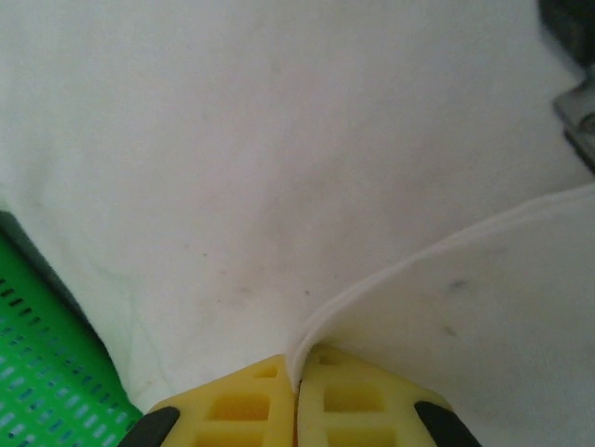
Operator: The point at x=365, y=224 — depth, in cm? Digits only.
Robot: 7.7
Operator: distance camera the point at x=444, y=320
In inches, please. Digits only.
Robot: 3.0
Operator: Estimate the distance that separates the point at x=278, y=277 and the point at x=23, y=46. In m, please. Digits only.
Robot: 0.106
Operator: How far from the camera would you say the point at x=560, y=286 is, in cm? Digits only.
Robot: 6.2
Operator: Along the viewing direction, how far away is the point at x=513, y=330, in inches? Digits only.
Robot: 2.8
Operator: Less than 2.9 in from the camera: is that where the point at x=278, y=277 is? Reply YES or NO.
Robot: NO
